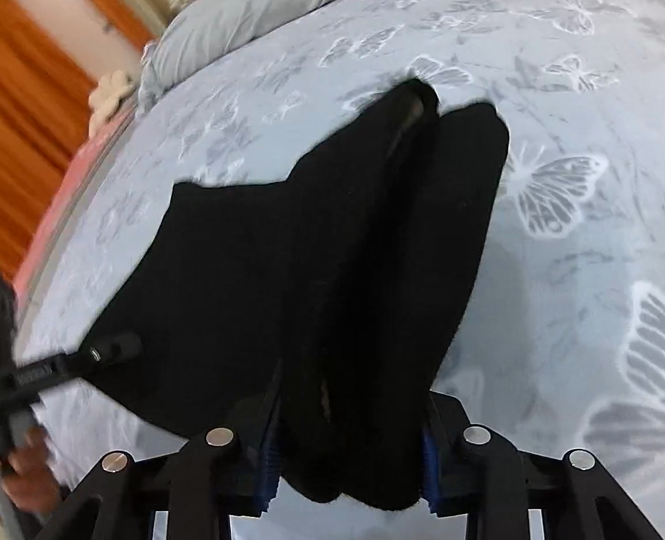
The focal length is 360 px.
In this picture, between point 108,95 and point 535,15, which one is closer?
point 535,15

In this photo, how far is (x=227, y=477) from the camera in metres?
0.07

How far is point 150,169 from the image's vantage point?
2.138ft

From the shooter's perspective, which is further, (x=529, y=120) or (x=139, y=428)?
(x=139, y=428)

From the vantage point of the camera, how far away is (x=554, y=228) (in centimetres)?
18.8

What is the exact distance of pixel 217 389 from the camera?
8.91 inches

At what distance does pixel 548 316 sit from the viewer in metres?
0.17

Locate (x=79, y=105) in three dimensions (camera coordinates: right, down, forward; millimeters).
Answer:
(-1864, -1211, 1943)

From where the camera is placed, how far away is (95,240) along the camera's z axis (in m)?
0.64

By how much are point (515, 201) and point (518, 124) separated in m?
0.08

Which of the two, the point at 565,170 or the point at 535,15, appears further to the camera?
the point at 535,15

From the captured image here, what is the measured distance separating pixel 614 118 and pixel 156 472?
1.099 ft

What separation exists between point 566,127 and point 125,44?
2.40m

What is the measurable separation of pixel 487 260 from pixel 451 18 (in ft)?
1.33

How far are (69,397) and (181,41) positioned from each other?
1.12 meters

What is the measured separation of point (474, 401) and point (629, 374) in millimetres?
85

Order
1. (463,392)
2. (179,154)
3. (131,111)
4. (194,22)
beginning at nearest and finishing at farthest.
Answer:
(463,392) → (179,154) → (194,22) → (131,111)

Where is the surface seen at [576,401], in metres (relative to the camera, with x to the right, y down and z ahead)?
(0.118, 0.064, 0.137)

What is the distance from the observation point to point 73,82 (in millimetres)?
1843

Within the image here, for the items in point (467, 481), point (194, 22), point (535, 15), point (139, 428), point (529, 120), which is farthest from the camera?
point (194, 22)

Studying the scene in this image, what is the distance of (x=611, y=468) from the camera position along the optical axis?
11.0 cm

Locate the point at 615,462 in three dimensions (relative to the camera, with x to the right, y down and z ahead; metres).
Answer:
(0.131, 0.090, 0.110)

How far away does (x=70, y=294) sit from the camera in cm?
57.9
